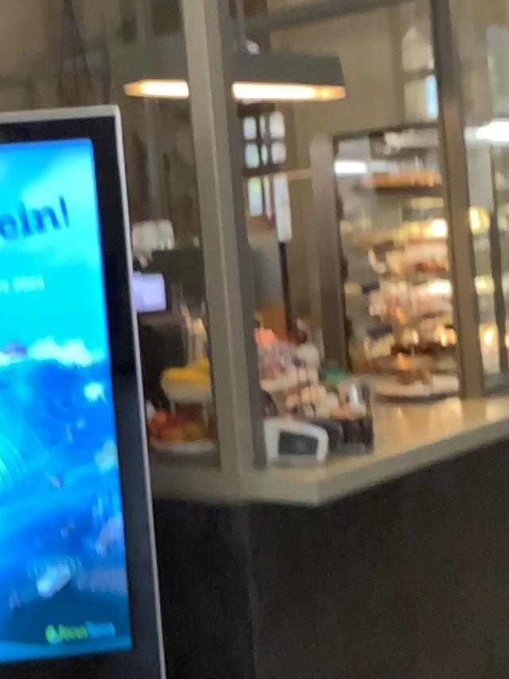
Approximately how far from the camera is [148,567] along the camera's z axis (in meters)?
3.01

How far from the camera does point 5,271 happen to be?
271cm

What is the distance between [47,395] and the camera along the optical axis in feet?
8.98

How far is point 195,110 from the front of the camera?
2871 mm

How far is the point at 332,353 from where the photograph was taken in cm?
418

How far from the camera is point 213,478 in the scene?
9.69ft

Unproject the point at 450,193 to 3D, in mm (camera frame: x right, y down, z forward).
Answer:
(589, -441, 3875)

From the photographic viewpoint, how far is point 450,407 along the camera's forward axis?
11.8ft

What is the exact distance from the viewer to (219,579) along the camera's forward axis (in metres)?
2.96

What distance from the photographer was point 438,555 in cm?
368

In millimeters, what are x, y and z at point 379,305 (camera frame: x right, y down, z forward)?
(390, -105, 4031)
